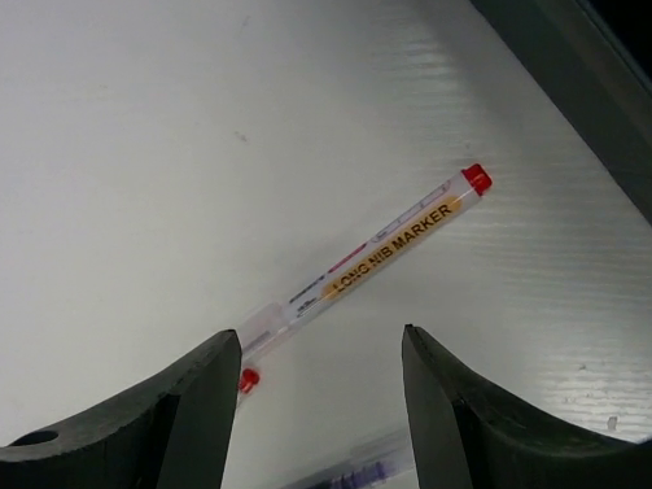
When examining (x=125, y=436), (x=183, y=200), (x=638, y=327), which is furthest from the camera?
(x=183, y=200)

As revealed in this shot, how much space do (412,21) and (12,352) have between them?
23.5 centimetres

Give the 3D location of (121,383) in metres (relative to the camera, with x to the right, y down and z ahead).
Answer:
(-0.095, 0.064, 0.235)

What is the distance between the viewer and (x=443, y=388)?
0.095m

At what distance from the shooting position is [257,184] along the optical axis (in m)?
0.204

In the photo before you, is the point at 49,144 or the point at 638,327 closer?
the point at 638,327

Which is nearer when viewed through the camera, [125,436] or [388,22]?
[125,436]

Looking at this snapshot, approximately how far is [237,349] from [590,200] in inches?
5.01

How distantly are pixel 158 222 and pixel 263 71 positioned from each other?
0.076 meters

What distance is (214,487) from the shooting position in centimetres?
11.6

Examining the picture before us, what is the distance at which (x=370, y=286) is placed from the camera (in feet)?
0.650

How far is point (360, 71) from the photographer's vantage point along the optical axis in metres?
0.187

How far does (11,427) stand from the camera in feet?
0.843

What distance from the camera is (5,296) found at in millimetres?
245

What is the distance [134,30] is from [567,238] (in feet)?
0.599

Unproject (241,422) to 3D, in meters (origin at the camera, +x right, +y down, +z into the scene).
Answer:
(-0.037, 0.078, 0.221)

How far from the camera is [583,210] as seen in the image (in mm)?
174

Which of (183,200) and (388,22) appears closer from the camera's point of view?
(388,22)

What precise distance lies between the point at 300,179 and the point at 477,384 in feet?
0.395

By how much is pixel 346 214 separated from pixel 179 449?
0.394 feet

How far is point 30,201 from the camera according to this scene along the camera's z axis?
23.3cm

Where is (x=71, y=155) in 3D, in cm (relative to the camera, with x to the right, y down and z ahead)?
(-10.9, -3.8, 22.4)

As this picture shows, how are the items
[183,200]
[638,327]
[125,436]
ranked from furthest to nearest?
[183,200]
[638,327]
[125,436]
